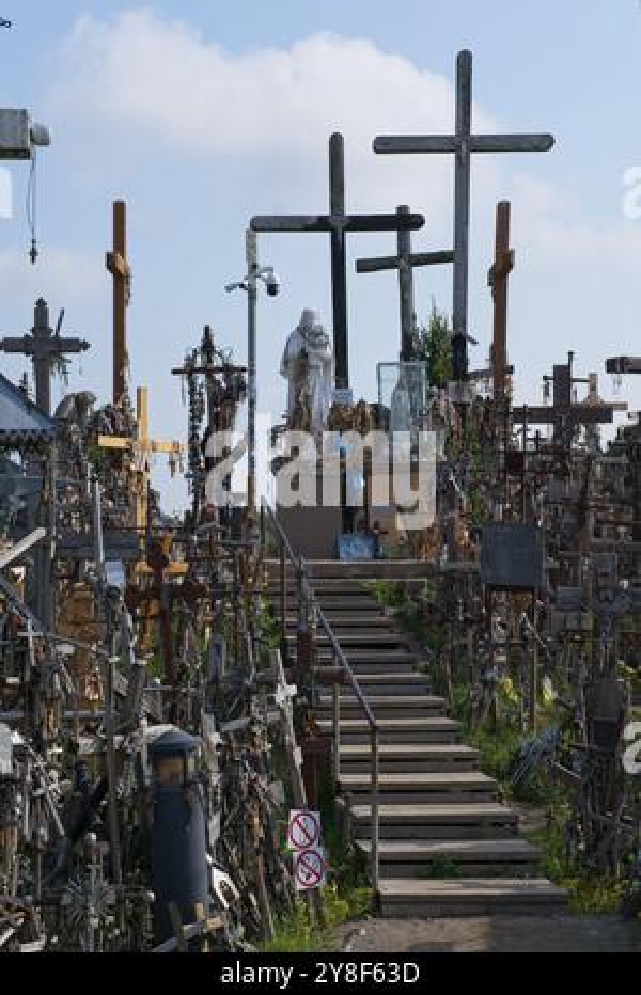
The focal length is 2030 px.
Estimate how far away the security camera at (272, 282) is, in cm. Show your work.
Edges: (267, 268), (276, 296)
Physical size ≈ 31.9 cm
Size in pixels = sqrt((276 - 267)^2 + (296 - 268)^2) = 29 px
Distance = focal length * physical size / size in pixels = 2030 * 31.9 / 29 = 2233.0 cm
